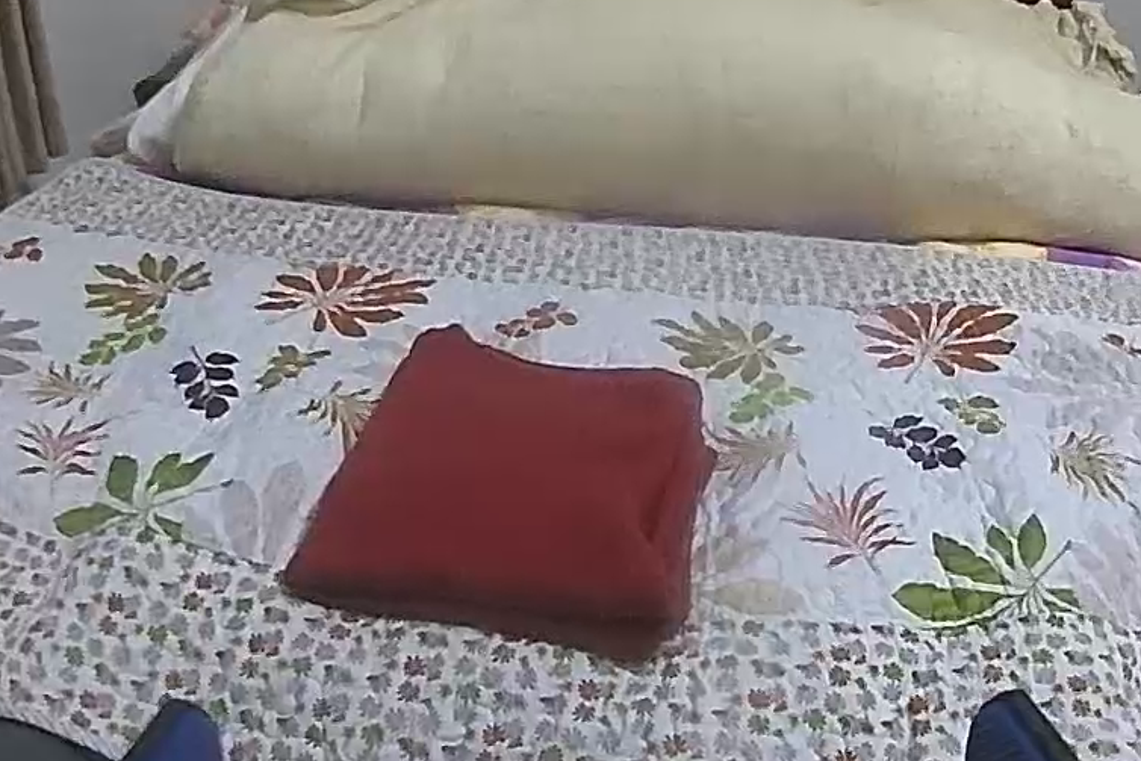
(1) i need the depth for the bulky cream duvet seen at (671,73)
In centimetres, please. No need to be exact. Write "unknown" for anything that's not in the picture.
Solution: 102 cm.
(2) For a two-finger grasp, how wide is the dark red cloth seen at (512,493), in centimetres? No need to be exact. Write "unknown" for anything that's not in the picture.
Solution: 24 cm.
